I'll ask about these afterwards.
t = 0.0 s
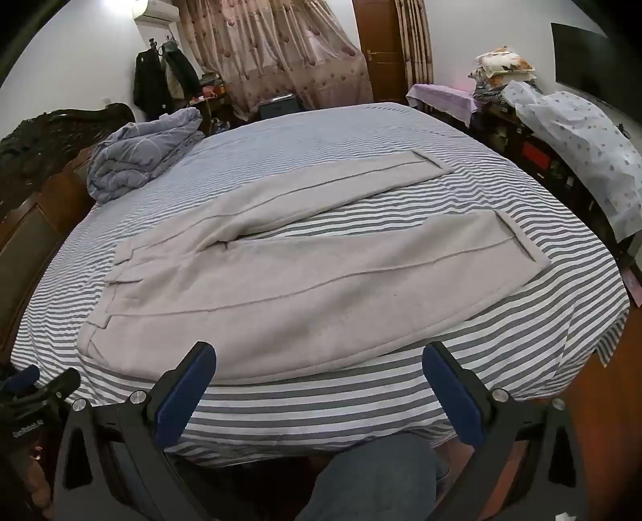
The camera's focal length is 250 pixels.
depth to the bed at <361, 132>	75.9 centimeters.
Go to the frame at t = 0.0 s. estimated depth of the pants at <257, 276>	33.2 centimeters.
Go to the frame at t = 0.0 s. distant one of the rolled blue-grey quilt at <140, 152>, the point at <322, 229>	The rolled blue-grey quilt at <140, 152>.
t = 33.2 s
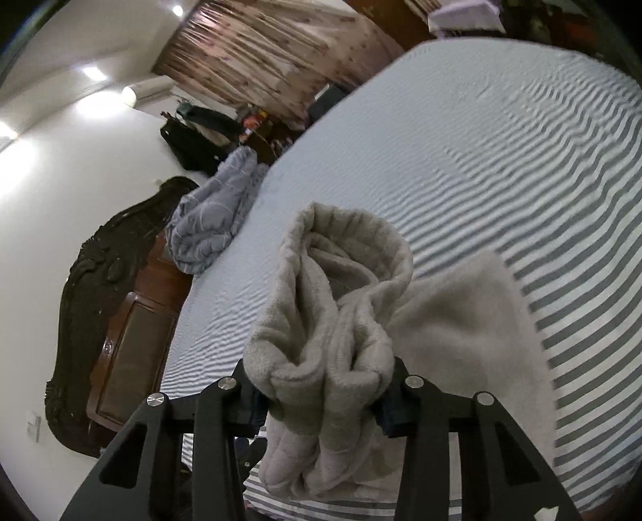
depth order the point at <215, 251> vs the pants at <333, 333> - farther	The point at <215, 251>.
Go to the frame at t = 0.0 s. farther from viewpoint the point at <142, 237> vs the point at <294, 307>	The point at <142, 237>.
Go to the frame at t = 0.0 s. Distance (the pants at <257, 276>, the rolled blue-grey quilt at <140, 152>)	98.2 centimeters.
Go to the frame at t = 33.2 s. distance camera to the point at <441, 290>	19.0 centimeters.
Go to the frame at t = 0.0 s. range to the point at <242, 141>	93.8 centimeters.
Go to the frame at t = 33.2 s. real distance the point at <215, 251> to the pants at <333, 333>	111.8 centimeters.
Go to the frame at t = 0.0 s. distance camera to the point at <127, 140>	73.3 centimeters.
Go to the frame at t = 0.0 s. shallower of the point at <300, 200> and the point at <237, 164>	The point at <300, 200>.
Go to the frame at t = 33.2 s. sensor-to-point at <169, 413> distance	6.1 centimeters.
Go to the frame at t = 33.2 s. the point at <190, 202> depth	101.6 centimeters.
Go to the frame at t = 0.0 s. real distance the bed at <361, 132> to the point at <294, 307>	73.6 centimeters.
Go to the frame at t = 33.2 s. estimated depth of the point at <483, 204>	22.6 centimeters.
